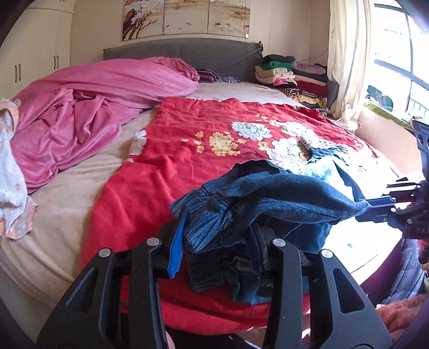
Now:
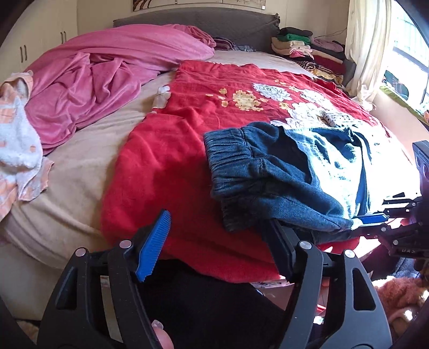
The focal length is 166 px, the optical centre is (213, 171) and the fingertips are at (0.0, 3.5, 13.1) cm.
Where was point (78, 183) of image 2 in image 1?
[58, 232]
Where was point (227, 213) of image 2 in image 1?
[194, 276]
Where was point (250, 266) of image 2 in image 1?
[222, 321]
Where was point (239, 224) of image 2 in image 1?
[207, 284]
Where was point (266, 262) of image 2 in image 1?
[238, 317]
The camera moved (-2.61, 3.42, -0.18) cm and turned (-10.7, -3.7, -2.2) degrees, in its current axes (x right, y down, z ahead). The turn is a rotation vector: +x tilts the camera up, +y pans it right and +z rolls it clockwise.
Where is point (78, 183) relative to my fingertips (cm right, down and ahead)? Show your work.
Match in image 1: (58, 232)
Lens distortion: too large to triangulate
Estimated depth ≈ 18.1 cm
Right of the camera ≈ -19.8 cm
Down from the camera ≈ 1.8 cm
From the fingertips = (right, down, depth) - fingertips = (-19.8, 1.8, 18.1) - (0.0, 3.5, 13.1) = (-19.8, -1.7, 5.0) cm
Would closing now pinch that exact spot? no
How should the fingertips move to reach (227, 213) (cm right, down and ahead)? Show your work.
Match in image 1: (194, 276)
Lens distortion: too large to triangulate
Estimated depth ≈ 13.8 cm
Right of the camera = (x - centre x) · depth / focal length = (227 - 213) · 13.8 / 166 = 1.2 cm
Down from the camera = (y - centre y) · depth / focal length = (213 - 171) · 13.8 / 166 = 3.5 cm
From the fingertips = (right, down, depth) - fingertips = (1.2, 3.5, 13.8) - (0.0, 3.5, 13.1) = (1.2, 0.0, 0.7) cm
Would closing now pinch that exact spot? maybe
